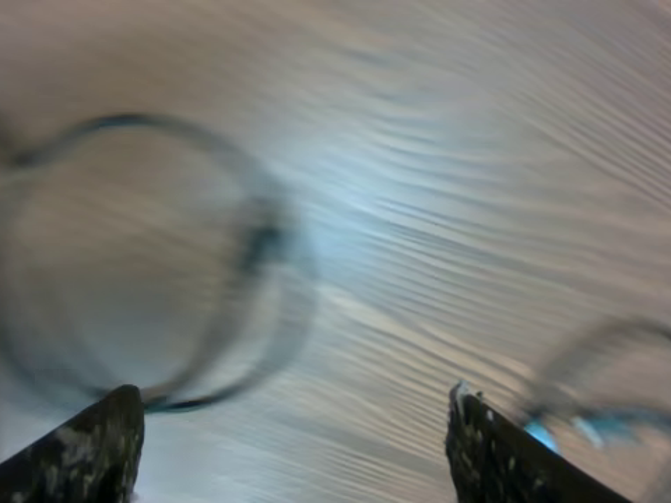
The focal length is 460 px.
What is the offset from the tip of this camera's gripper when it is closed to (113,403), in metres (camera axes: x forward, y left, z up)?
(-0.015, 0.032, 0.006)

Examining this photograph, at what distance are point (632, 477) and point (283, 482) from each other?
0.755 feet

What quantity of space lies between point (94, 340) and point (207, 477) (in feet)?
0.312

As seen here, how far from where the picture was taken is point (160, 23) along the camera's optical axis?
0.660 ft

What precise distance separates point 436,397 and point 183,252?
0.162m

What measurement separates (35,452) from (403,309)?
0.205 m

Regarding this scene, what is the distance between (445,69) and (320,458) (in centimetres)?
22.0

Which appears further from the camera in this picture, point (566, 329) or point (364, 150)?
point (566, 329)

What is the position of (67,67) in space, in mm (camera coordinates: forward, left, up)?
(194, 120, 83)

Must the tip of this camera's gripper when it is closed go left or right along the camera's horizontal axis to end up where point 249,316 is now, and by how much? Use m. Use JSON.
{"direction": "left", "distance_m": 0.036}

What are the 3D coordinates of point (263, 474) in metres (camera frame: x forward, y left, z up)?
(0.245, 0.040, -0.122)

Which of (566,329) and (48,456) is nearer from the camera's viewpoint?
(48,456)

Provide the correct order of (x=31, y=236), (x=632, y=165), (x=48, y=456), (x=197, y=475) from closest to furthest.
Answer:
(x=48, y=456)
(x=31, y=236)
(x=197, y=475)
(x=632, y=165)

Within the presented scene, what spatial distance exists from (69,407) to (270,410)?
101 millimetres

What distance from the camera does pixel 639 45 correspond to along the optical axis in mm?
264

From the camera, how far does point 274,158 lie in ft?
0.730

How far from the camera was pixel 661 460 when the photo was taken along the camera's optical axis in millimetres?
311

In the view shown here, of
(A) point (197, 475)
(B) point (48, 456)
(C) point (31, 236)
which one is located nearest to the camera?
(B) point (48, 456)

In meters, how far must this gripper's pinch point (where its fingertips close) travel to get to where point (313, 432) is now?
0.167

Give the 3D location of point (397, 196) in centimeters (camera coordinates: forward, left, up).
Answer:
(24.1, -3.2, 2.9)

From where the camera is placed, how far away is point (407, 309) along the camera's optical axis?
0.251 metres

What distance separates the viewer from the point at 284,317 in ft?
0.771

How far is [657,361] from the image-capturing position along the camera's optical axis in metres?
0.298

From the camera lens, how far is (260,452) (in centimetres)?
24.2

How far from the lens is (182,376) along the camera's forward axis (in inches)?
8.90

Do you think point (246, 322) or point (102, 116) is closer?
point (102, 116)

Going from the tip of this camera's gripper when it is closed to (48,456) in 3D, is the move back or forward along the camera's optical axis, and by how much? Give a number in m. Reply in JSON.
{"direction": "back", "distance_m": 0.034}
